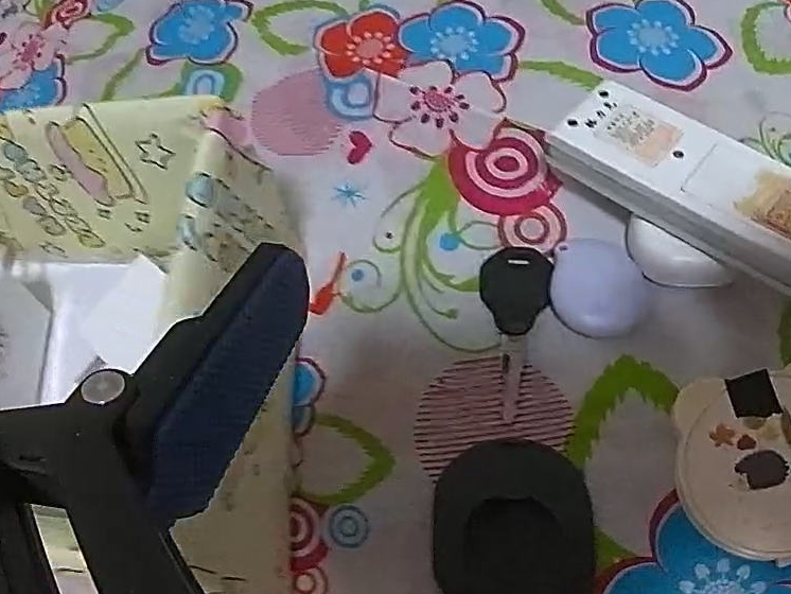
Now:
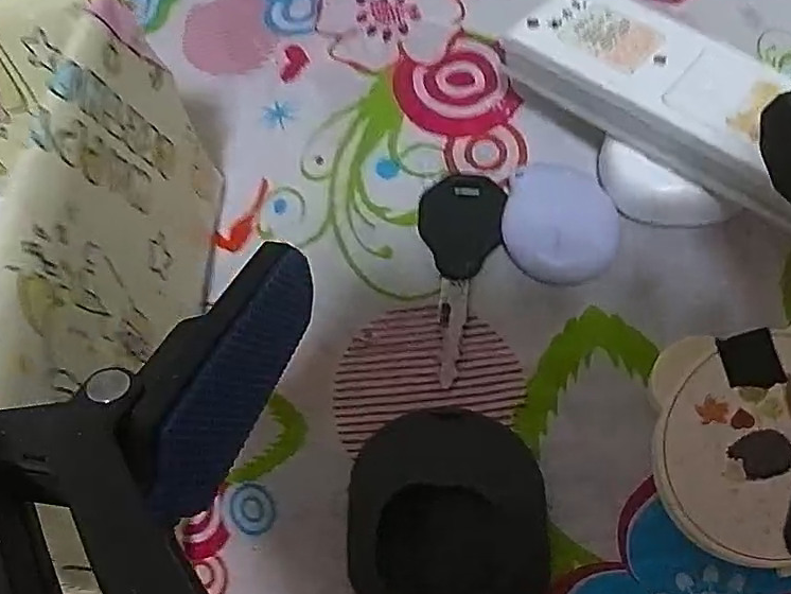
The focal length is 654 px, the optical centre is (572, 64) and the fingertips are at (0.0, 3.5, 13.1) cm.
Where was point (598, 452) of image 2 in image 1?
[632, 470]
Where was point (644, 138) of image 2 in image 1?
[664, 218]
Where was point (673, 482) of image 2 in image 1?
[693, 492]
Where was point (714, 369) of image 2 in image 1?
[723, 403]
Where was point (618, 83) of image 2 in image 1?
[644, 175]
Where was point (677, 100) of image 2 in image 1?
[692, 188]
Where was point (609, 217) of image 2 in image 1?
[637, 282]
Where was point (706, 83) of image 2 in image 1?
[717, 173]
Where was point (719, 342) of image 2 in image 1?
[727, 381]
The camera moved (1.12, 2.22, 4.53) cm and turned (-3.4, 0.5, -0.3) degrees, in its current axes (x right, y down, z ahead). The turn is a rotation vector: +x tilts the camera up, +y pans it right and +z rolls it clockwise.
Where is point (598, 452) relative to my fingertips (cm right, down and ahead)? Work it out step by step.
In image 1: (632, 470)
Lens distortion: too large to triangulate
Depth by eye ≈ 16.0 cm
Right of the camera ≈ 0.7 cm
Down from the camera ≈ 10.9 cm
Offset = (right, down, depth) - fingertips = (0.7, 10.9, 16.0) - (0.0, 3.5, 13.1) = (0.7, 7.4, 2.9) cm
Between the fingers? no
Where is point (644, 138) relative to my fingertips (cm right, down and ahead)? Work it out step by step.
In image 1: (664, 218)
Lens distortion: too large to triangulate
Depth by eye ≈ 20.6 cm
Right of the camera = (x - centre x) * depth / focal length = (644 - 572) * 20.6 / 654 = 2.3 cm
Down from the camera = (y - centre y) * depth / focal length = (138 - 64) * 20.6 / 654 = 2.3 cm
Offset = (right, down, depth) - fingertips = (2.3, 2.3, 20.6) - (0.0, 3.5, 13.1) = (2.3, -1.2, 7.5) cm
Between the fingers? no
